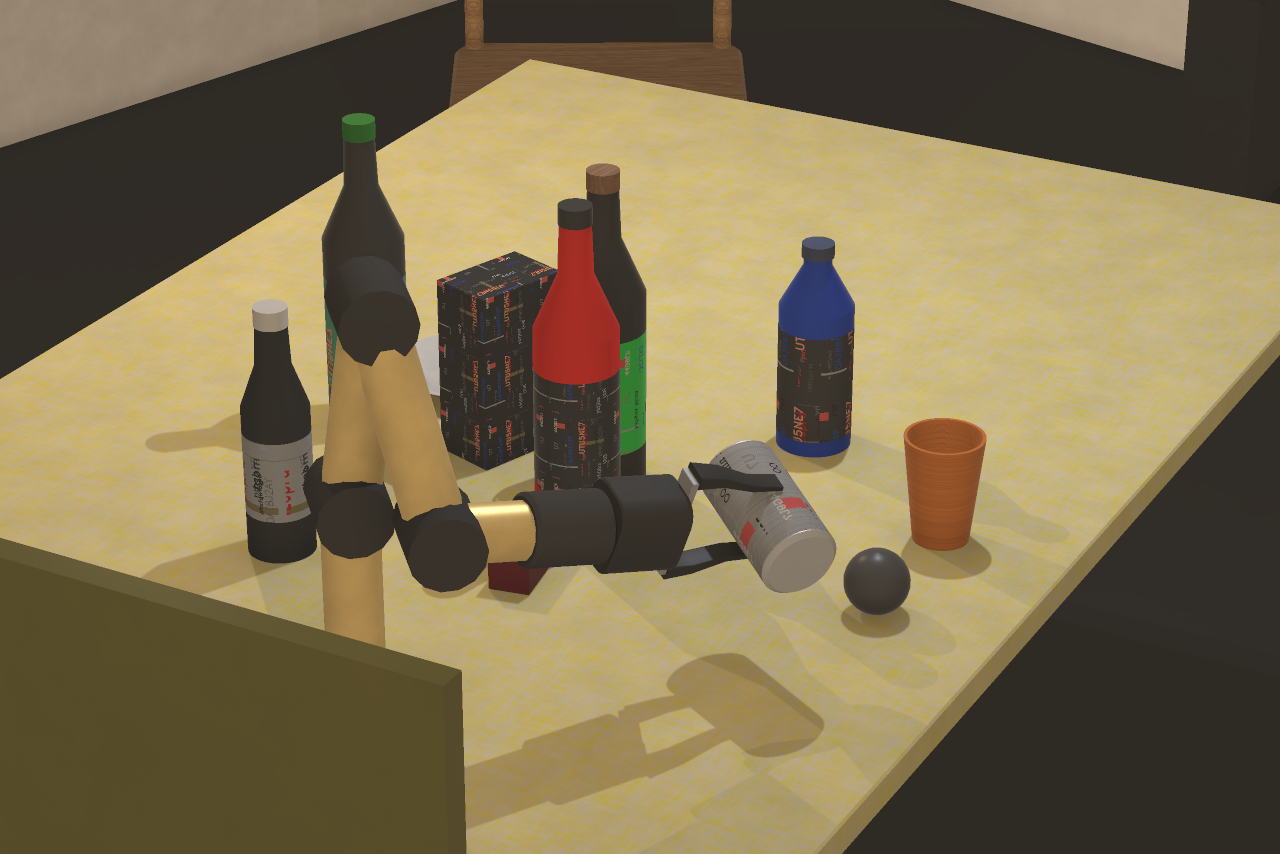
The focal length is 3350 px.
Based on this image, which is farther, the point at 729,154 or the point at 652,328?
the point at 729,154

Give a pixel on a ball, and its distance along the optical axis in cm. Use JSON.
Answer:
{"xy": [877, 581], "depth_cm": 278.5}

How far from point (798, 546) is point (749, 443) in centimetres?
11.5

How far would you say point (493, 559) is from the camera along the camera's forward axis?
2.565 metres

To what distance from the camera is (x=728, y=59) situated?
508.9 cm

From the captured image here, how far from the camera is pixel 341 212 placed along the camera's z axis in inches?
119.74

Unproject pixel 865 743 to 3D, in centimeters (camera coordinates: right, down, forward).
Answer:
(17.8, 24.9, 263.7)

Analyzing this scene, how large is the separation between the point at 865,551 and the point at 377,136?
3373 millimetres

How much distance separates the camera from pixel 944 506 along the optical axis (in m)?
2.895

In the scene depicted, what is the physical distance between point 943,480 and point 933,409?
0.976 feet

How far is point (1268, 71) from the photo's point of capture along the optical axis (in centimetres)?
562.4

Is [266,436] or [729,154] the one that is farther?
[729,154]

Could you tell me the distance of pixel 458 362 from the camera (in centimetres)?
303.5

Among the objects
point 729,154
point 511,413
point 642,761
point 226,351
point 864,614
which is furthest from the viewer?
point 729,154

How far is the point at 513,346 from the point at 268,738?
3.562 ft

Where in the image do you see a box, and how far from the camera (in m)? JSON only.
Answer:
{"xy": [489, 357], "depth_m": 3.009}

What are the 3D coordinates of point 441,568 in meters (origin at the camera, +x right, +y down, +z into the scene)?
(-0.150, 0.107, 2.530)

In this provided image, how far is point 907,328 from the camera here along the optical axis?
3335mm

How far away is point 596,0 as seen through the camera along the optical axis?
6717mm
